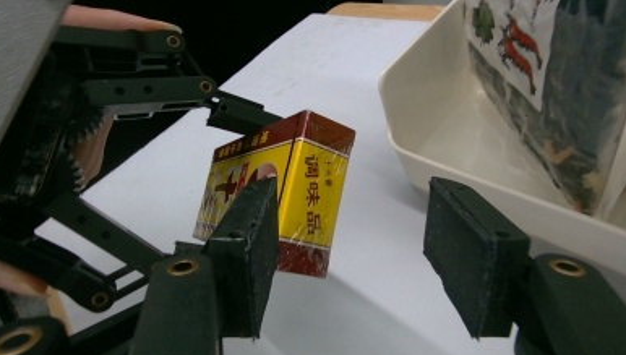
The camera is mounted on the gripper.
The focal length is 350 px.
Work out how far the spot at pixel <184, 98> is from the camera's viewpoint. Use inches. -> 5.9
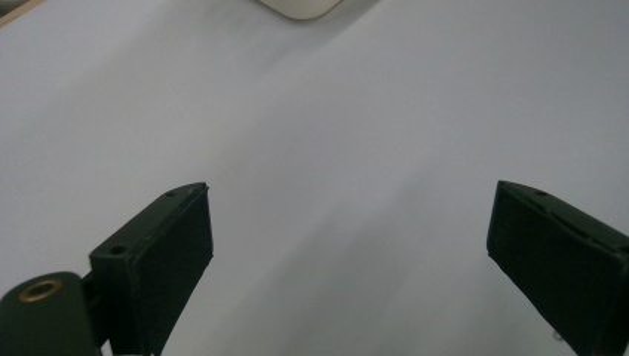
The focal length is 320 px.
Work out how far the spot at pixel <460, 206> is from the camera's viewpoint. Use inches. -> 5.5
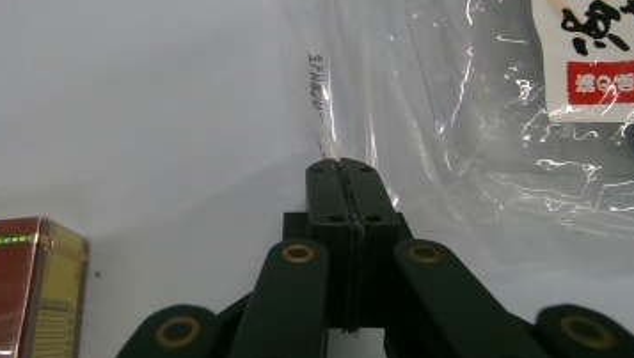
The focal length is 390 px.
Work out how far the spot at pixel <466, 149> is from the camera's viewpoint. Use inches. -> 4.1
